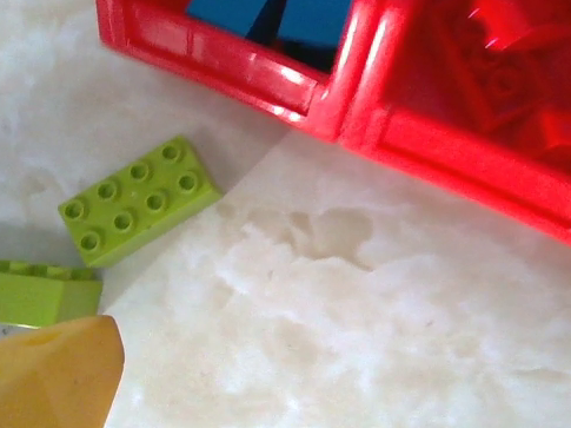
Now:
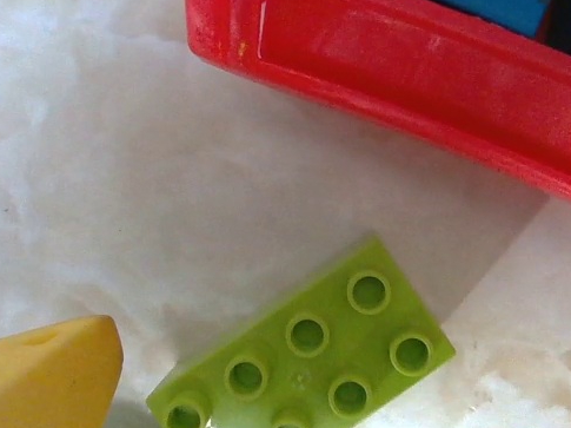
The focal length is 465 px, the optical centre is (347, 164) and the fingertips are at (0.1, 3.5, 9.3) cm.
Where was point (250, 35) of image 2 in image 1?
[123, 35]
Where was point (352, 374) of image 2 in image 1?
[158, 191]
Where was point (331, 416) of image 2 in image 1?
[146, 213]
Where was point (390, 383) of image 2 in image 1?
[177, 198]
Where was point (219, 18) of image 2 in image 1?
[110, 27]
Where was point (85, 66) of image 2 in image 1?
[58, 61]
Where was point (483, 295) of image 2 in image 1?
[248, 180]
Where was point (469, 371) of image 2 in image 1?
[237, 222]
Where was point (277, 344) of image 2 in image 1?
[123, 177]
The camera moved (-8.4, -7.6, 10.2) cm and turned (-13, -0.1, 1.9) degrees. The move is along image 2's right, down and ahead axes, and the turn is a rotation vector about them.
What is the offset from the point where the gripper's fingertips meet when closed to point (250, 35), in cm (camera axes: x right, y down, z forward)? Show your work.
Match in image 1: (123, 35)
Lens distortion: small
Without the rotation = (123, 35) rotated by (13, 0.1, -1.9) degrees = (97, -80)
Parallax in x = 97 − 250 = -153 px
Pixels from centre = 97 − 347 = -250 px
Depth = (focal length × move right − pixels from centre × move ahead) ÷ parallax = (465 × (-8.4) − (-250) × 10.2) ÷ (-153) = (-3906 − (-2550)) ÷ (-153) = -1356 ÷ (-153) = 8.9 cm
Right of the camera = (x − centre x) × depth ÷ focal length = (250 − 347) × 8.9 ÷ 465 = -1.9 cm
Down from the camera = (y − centre y) × depth ÷ focal length = (35 − 164) × 8.9 ÷ 465 = -2.5 cm
Offset = (right, down, depth) − fingertips = (-1.9, -2.5, 8.9) − (0.1, 3.5, 9.3) = (-2.0, -6.0, -0.4) cm
Between the fingers? no
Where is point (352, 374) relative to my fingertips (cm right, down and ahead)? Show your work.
Match in image 1: (158, 191)
Lens distortion: small
Without the rotation = (158, 191) rotated by (13, 0.1, -1.9) degrees = (156, 91)
Parallax in y = 91 − 374 = -283 px
Pixels from centre = 91 − 164 = -73 px
Depth = (focal length × move down − pixels from centre × move ahead) ÷ parallax = (465 × (-7.6) − (-73) × 10.2) ÷ (-283) = (-3534 − (-744.6)) ÷ (-283) = -2789.4 ÷ (-283) = 9.9 cm
Right of the camera = (x − centre x) × depth ÷ focal length = (352 − 347) × 9.9 ÷ 465 = 0.1 cm
Down from the camera = (y − centre y) × depth ÷ focal length = (374 − 164) × 9.9 ÷ 465 = 4.5 cm
Offset = (right, down, depth) − fingertips = (0.1, 4.5, 9.9) − (0.1, 3.5, 9.3) = (0.0, 1.0, 0.6) cm
Between the fingers? maybe
